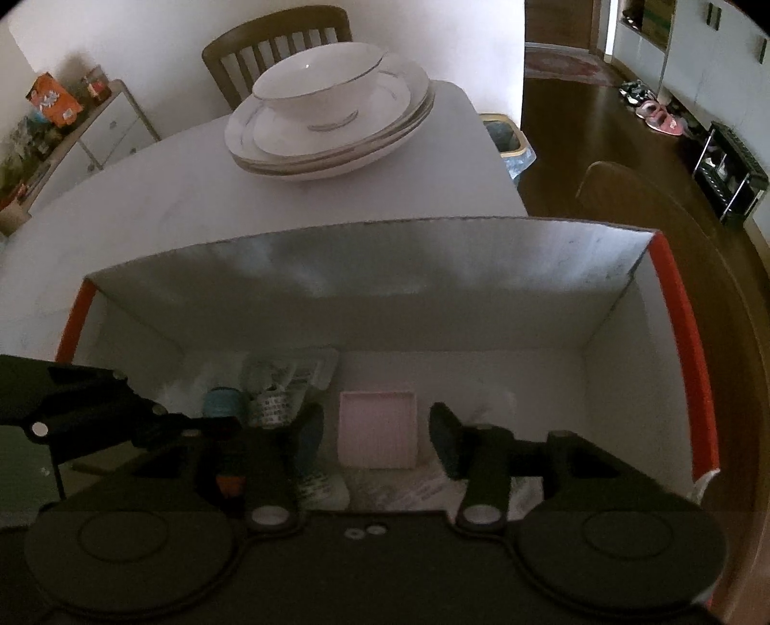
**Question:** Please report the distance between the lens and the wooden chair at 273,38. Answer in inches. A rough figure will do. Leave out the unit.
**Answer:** 28

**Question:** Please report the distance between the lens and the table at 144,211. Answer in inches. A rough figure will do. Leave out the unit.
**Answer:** 14

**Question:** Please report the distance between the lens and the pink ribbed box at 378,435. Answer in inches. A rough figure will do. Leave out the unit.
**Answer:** 8

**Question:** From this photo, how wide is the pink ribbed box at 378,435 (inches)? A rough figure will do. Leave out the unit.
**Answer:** 2

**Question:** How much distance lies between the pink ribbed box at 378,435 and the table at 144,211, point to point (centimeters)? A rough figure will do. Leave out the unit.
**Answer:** 38

